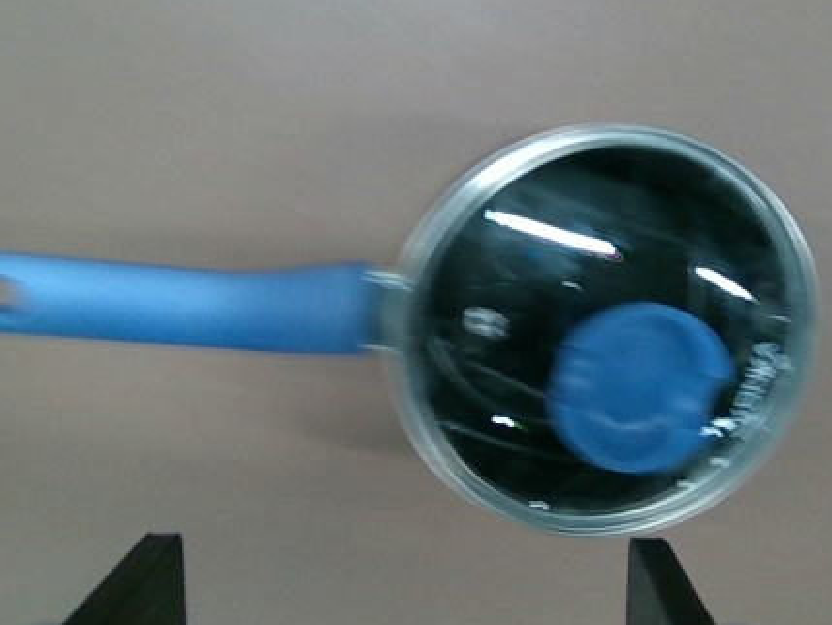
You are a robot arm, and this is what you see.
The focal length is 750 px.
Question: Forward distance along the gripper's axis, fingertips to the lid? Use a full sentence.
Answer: The fingertips would draw even with the lid after a forward move of 4 in.

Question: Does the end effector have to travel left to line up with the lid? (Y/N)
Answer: N.

